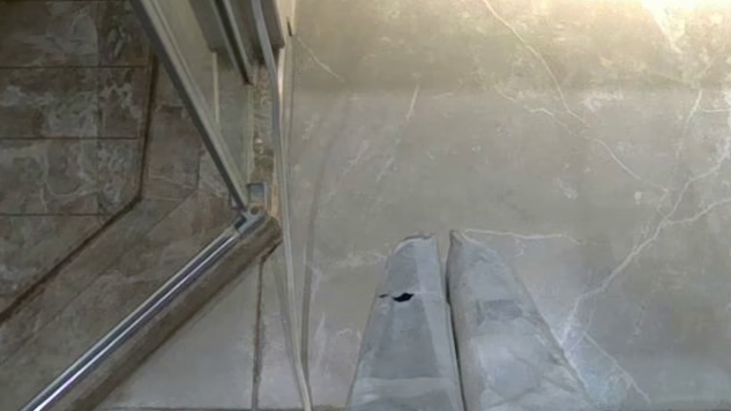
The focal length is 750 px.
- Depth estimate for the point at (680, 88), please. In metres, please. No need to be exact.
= 0.73
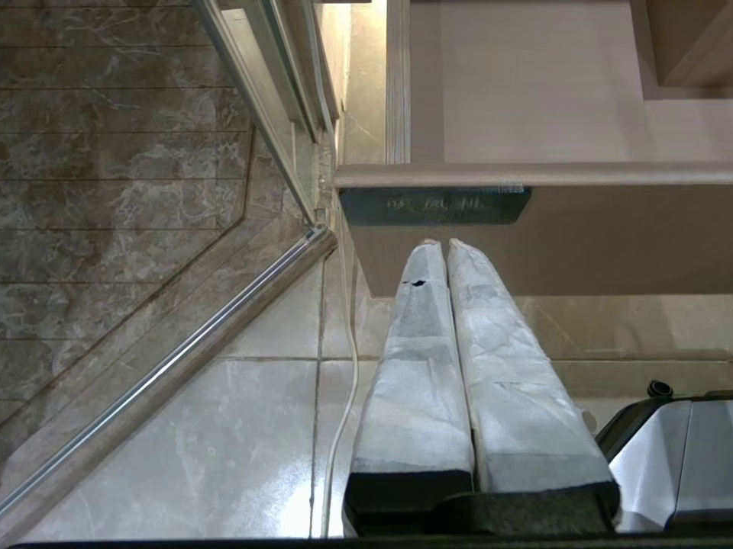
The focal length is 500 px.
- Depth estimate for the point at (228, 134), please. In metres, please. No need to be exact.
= 0.72
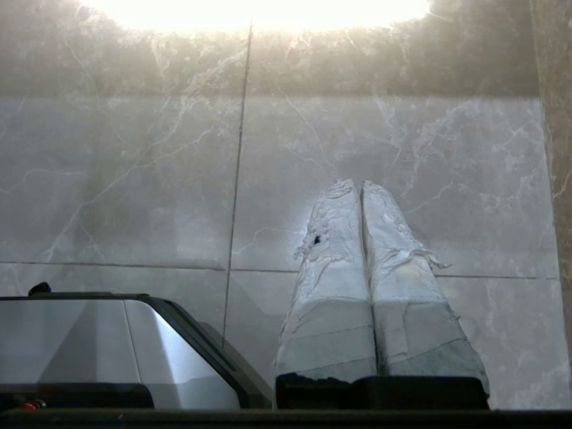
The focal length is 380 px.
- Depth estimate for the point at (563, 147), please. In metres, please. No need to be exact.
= 0.57
